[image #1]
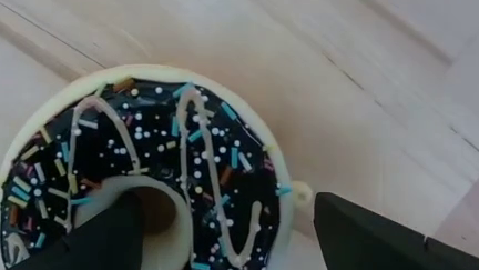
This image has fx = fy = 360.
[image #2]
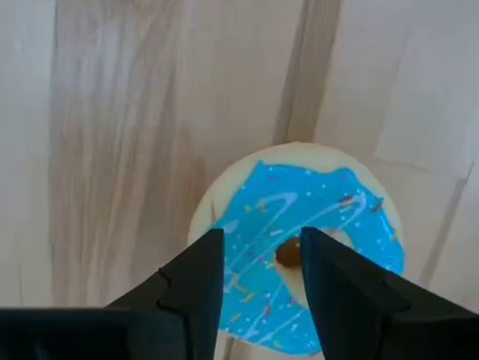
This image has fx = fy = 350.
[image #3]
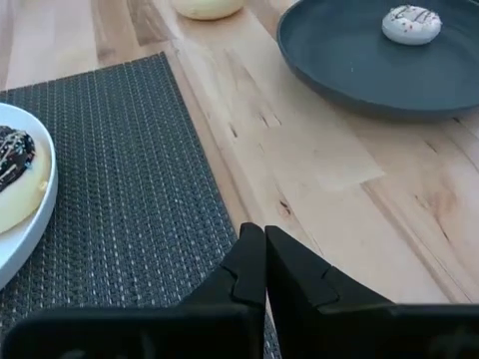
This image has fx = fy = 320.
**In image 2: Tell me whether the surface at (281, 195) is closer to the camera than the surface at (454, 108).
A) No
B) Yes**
B) Yes

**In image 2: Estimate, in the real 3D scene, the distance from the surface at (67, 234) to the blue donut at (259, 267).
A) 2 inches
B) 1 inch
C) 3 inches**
C) 3 inches

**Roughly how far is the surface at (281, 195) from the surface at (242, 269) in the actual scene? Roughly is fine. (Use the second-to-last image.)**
1 inch

